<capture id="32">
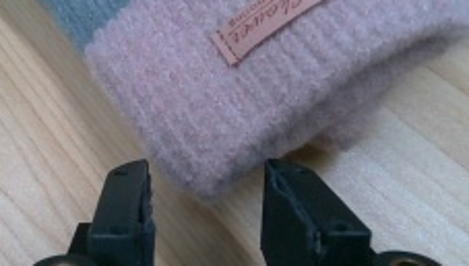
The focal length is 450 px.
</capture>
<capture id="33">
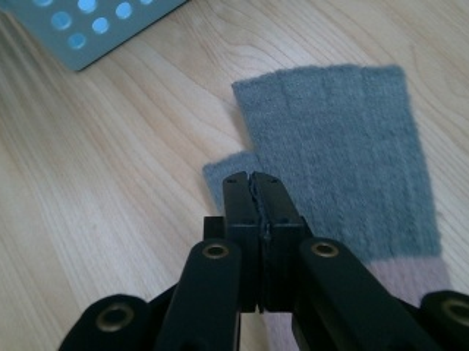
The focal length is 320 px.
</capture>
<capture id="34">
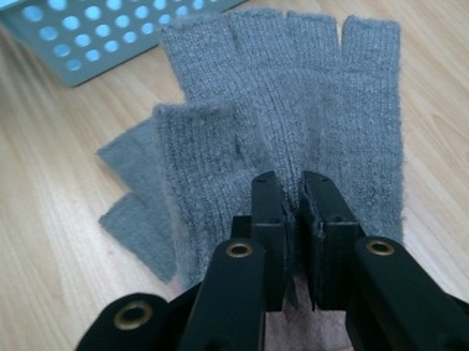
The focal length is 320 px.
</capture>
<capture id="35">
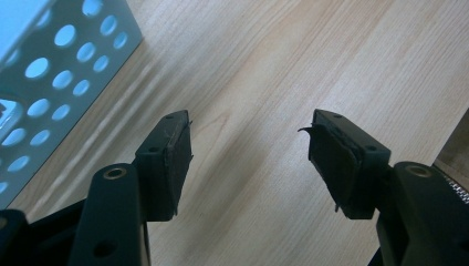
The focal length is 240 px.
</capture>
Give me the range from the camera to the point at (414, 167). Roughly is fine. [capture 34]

The point at (414, 167) sits 23 cm from the camera.

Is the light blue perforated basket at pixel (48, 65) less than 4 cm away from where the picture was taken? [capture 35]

No

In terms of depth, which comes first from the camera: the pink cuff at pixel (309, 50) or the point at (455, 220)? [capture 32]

When the pink cuff at pixel (309, 50) and the point at (455, 220) are compared by distance to the camera, the closer is the pink cuff at pixel (309, 50).

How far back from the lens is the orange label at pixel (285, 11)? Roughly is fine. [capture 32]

Along the camera's viewing axis, the orange label at pixel (285, 11) is 11 cm out.

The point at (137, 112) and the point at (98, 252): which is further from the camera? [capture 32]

Of the point at (137, 112) and the point at (98, 252), the one farther from the camera is the point at (137, 112).

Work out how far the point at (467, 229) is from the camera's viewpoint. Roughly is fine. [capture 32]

Measured from the camera, the point at (467, 229) is 13 cm away.

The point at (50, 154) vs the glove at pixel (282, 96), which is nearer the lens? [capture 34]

Out of the point at (50, 154) and the glove at pixel (282, 96), closest to the camera is the glove at pixel (282, 96).

